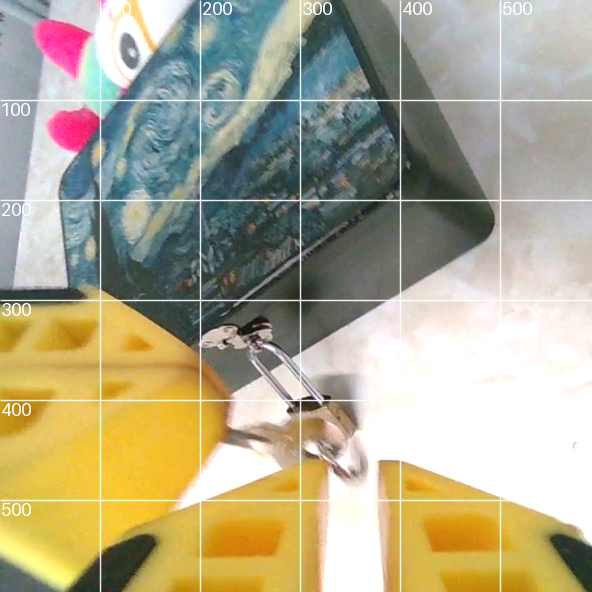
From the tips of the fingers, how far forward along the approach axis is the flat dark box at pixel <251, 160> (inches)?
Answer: 5.9 inches
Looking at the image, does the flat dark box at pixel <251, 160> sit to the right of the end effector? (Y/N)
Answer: N
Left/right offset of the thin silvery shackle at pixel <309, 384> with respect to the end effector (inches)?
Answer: left: 0.8 inches
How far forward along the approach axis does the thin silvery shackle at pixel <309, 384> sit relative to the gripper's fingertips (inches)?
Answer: 5.5 inches
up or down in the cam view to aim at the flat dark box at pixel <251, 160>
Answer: up
